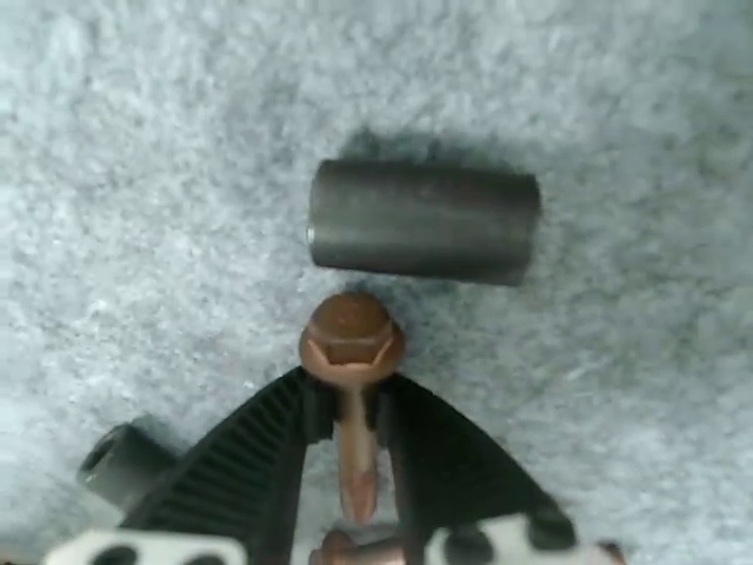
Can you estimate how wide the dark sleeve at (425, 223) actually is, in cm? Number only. 1.9
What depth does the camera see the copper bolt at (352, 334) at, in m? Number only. 0.101
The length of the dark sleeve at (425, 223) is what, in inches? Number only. 1.4
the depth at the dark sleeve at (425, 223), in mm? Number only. 86
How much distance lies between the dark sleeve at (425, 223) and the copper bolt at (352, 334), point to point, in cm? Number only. 2.8
